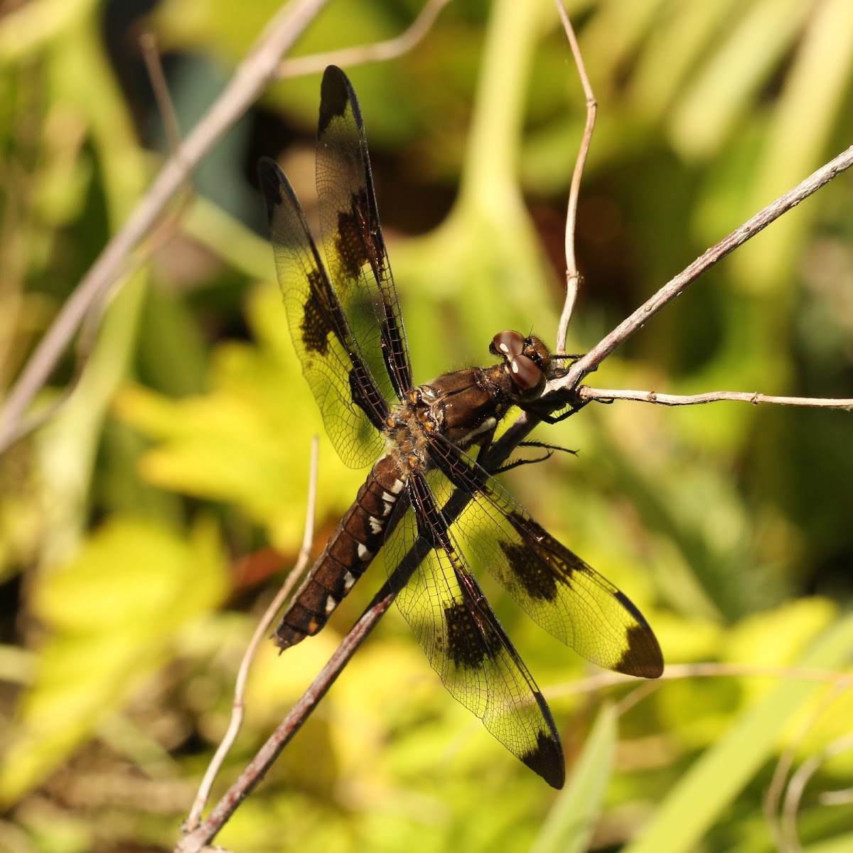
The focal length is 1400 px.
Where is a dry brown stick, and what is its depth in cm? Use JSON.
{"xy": [255, 644], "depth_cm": 13.2}
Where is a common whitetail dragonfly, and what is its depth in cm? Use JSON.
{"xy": [427, 460], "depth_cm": 14.6}
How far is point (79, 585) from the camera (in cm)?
18.5
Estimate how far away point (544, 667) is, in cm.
16.8
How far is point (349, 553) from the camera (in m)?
0.15
